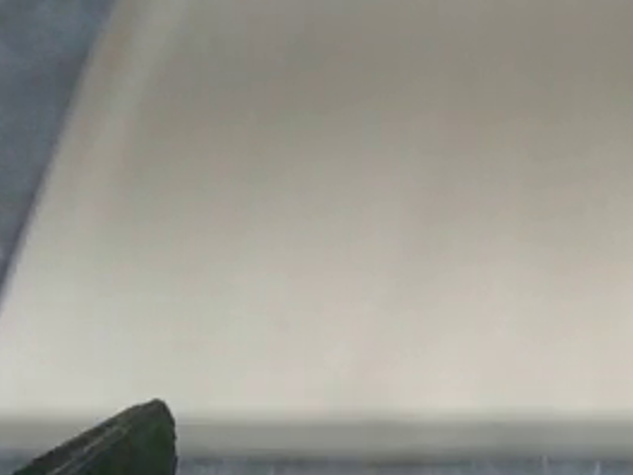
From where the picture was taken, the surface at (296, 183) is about 31.1 cm away.
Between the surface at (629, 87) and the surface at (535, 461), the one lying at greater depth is the surface at (629, 87).
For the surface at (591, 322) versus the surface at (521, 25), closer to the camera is the surface at (591, 322).
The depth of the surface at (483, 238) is 28.5 cm.
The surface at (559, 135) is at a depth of 30.8 cm.
